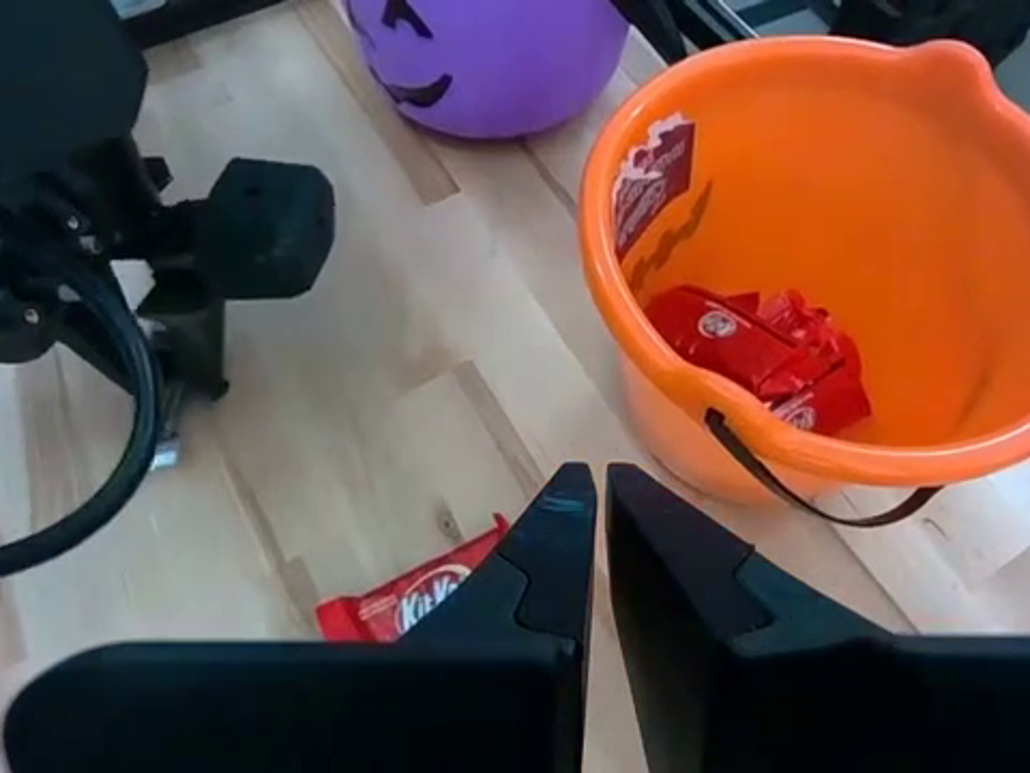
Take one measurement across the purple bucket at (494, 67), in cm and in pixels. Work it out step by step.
True size ≈ 12.6 cm
Opposite edges: (372, 69), (612, 69)
Size in pixels = 612 − 372 = 240 px
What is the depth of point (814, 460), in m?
0.179
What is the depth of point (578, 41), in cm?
33.3
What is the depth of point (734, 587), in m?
0.068
